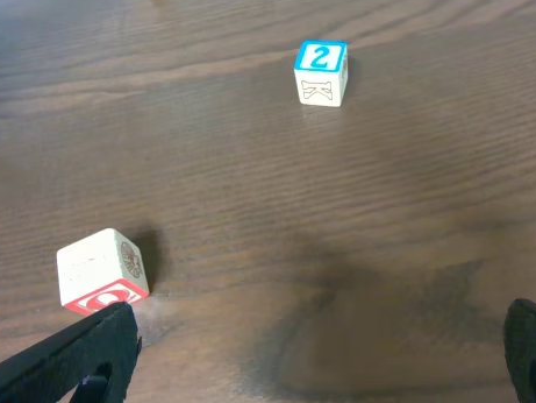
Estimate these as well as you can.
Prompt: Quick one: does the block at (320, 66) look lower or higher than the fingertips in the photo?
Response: higher

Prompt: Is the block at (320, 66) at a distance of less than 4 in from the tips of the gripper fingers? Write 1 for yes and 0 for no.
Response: 0

